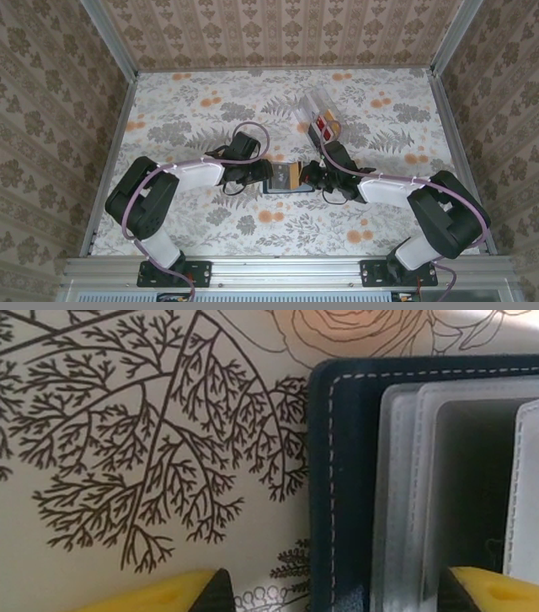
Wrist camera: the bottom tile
From the end effector fingertips to the card holder located at (328, 520) it is 1.3 centimeters.
